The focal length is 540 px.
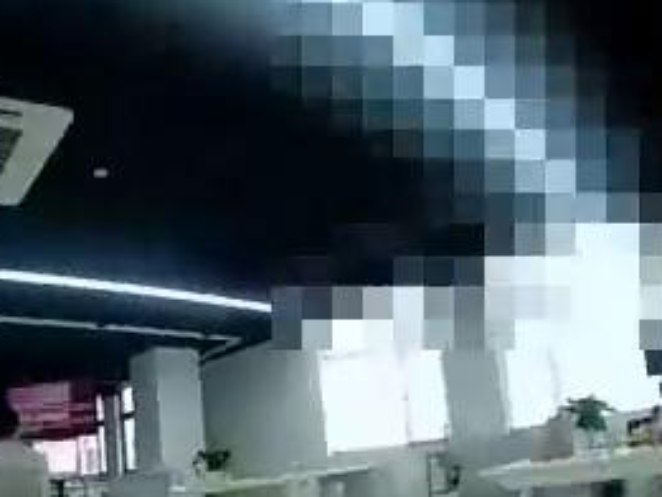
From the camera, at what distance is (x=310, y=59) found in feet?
8.313

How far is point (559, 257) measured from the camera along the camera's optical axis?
15.773ft

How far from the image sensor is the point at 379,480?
4.707 m

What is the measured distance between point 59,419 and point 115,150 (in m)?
1.667

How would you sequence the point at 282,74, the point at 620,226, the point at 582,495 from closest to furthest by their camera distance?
the point at 282,74, the point at 582,495, the point at 620,226

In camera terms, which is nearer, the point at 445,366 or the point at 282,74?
the point at 282,74

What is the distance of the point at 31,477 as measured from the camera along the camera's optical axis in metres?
2.020

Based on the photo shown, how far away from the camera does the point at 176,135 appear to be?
9.196ft

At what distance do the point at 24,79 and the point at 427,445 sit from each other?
441.6cm

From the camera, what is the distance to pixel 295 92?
2.740 metres

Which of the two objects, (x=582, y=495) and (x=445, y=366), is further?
(x=445, y=366)

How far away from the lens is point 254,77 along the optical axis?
2564 millimetres

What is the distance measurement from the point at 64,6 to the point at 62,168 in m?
1.177

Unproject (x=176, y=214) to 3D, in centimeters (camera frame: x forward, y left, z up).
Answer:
(354.3, 103.3, 25.0)

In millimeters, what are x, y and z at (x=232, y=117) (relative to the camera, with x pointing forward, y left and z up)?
(2796, 489, 713)

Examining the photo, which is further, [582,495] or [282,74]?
[582,495]

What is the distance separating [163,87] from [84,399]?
1940 millimetres

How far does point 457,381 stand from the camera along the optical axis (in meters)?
4.952

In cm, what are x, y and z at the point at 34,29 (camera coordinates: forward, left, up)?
(185.2, 111.0, 99.5)

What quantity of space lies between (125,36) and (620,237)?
4.355 m

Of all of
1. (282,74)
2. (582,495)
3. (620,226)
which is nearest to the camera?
(282,74)

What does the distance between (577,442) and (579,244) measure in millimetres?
2658

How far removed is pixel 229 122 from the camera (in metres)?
2.828
